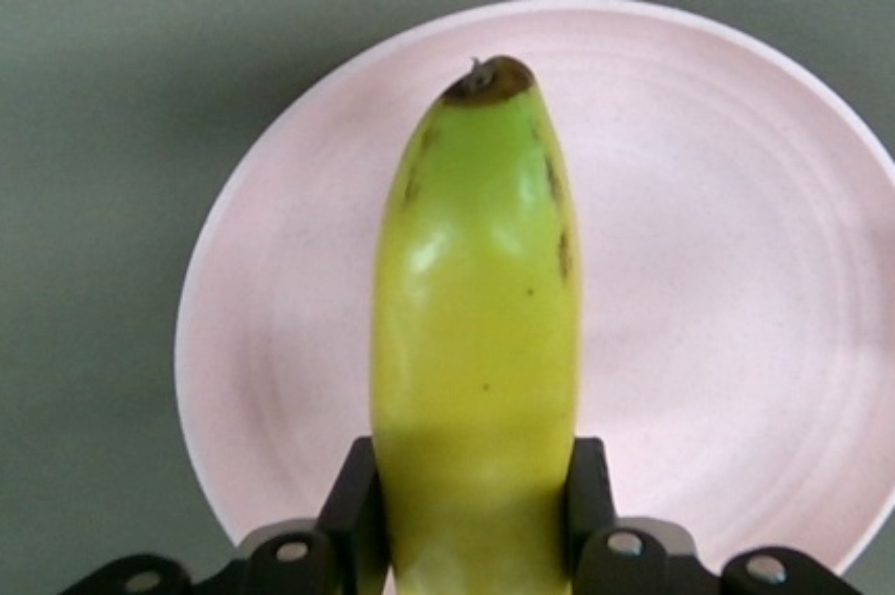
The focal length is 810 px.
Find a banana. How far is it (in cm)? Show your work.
Location: (476, 292)
Opposite edges: (372, 368), (577, 373)
Span in pixels = sqrt((577 - 372)^2 + (373 - 368)^2) = 205 px
Actual span ≈ 3.4 cm
Distance = focal length * actual span / span in pixels = 810 * 3.4 / 205 = 13.4 cm
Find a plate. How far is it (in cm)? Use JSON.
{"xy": [761, 288], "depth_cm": 22.1}
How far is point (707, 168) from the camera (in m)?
0.21
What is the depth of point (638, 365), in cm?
22.8
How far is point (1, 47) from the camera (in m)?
0.20
